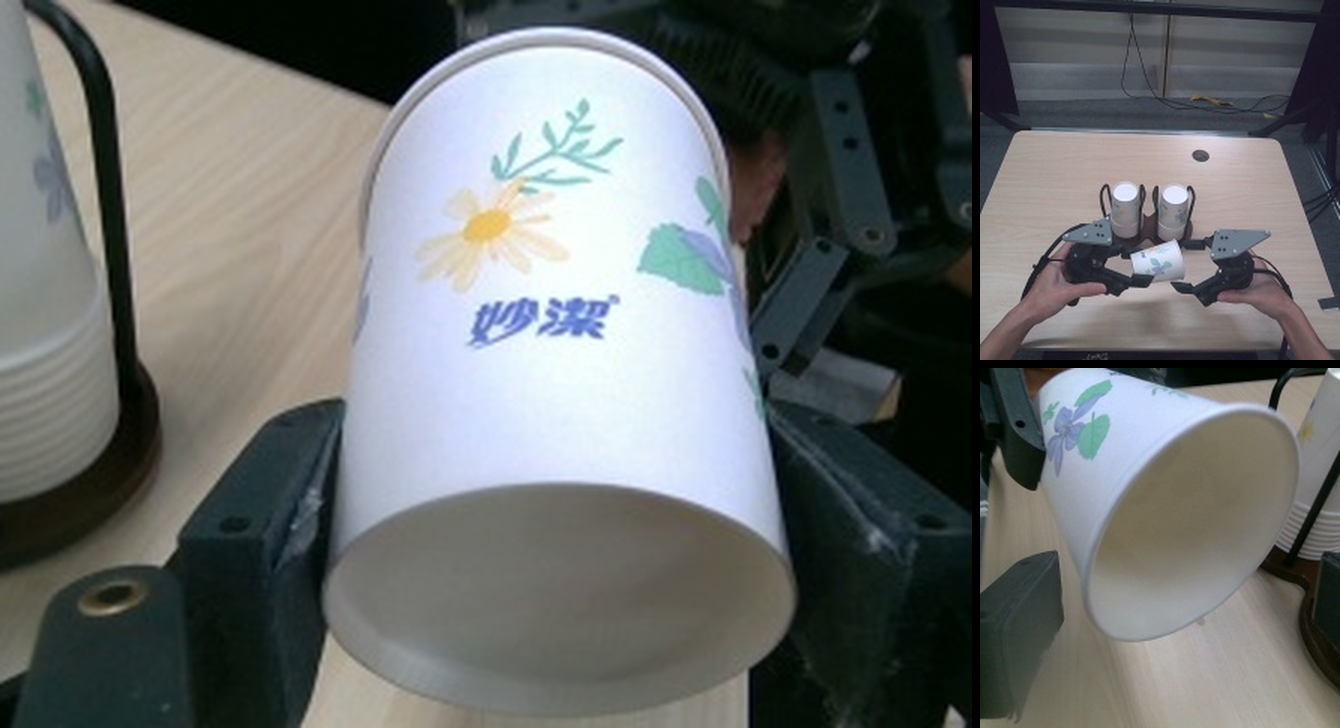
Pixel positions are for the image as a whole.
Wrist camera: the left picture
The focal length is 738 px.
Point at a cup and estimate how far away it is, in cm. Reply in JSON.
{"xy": [557, 340], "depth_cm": 7.3}
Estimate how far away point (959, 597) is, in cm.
6.6
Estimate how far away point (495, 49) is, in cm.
10.3
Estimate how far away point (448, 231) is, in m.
0.087
